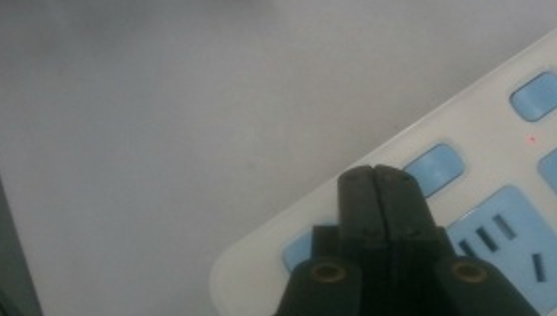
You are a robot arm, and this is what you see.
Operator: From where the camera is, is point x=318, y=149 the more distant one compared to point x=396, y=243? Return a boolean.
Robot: true
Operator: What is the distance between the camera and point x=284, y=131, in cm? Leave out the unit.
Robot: 16.8
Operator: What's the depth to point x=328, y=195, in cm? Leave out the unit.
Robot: 12.8
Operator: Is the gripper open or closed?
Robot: Closed
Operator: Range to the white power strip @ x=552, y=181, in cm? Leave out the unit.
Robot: 11.8
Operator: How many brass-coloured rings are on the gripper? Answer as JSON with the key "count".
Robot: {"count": 2}
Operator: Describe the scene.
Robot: A white power strip with blue sockets and blue switches lies diagonally on a plain grey surface. A black gripper reaches in from the bottom of the view, covering part of the strip. A small red light glows on the strip near the right edge.
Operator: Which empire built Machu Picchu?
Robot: The Inca Empire
